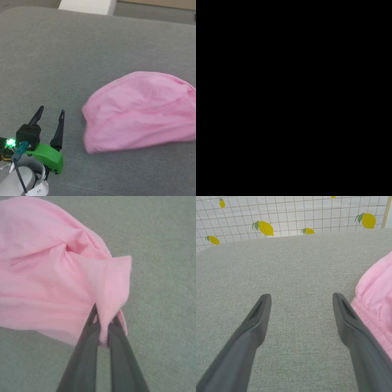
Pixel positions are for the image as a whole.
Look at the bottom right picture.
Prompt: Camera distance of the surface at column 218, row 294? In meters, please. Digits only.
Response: 0.27

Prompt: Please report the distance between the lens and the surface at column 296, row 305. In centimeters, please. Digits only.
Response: 23

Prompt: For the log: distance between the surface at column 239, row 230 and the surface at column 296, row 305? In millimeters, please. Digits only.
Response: 856

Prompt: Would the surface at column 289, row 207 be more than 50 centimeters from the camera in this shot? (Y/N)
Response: Y

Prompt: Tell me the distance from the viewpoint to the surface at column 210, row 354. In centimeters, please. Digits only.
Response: 19

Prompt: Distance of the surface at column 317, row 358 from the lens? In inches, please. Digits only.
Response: 7

